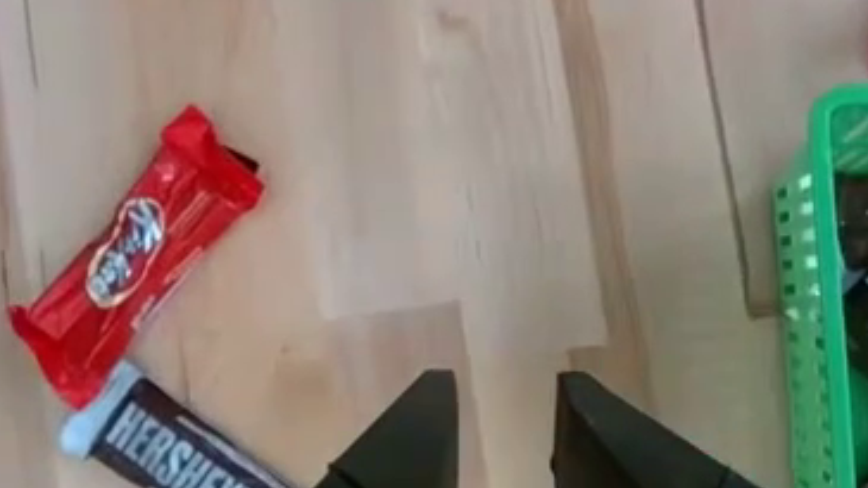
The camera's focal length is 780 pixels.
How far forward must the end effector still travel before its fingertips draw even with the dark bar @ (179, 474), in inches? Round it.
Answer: 4
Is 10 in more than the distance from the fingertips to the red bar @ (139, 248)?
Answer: yes
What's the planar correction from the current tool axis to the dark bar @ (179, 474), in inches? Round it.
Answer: 4 left / 3 down
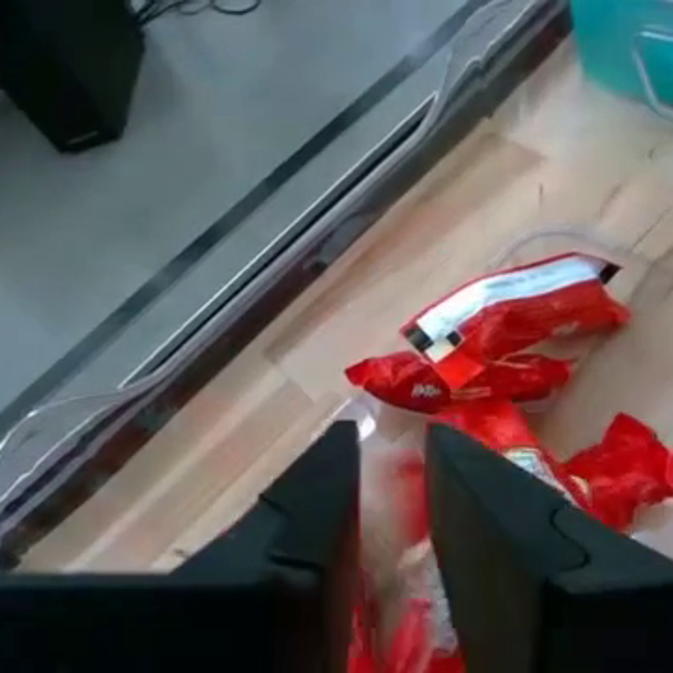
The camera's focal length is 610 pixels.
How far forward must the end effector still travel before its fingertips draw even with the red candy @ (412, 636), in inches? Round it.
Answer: 2
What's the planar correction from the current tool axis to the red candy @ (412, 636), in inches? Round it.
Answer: 0 right / 4 down
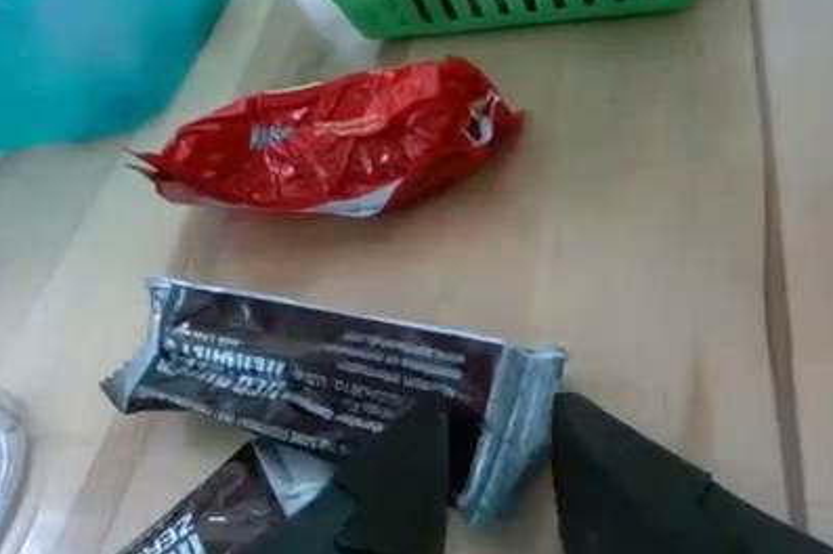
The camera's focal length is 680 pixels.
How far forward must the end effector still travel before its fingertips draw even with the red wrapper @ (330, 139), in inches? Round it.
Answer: 2
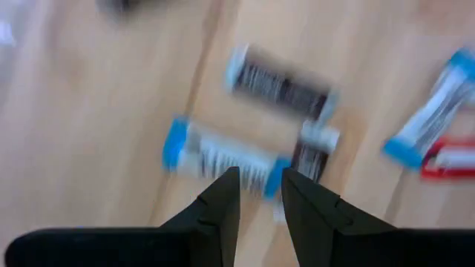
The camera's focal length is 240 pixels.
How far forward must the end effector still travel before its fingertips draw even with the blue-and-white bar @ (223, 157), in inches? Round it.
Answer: 3
